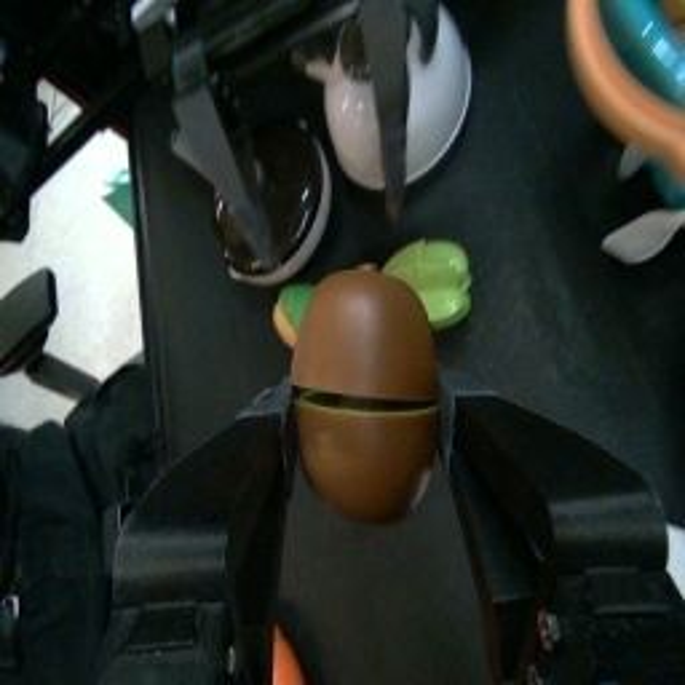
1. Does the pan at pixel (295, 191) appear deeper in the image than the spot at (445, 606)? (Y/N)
Y
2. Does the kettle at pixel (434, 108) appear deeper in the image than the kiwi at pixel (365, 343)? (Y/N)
Y
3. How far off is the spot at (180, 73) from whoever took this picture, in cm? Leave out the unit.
21.6
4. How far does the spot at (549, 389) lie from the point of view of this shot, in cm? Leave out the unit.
26.6
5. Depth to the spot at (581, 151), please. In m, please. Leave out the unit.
0.284
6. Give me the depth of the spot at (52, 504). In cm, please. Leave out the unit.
48.4
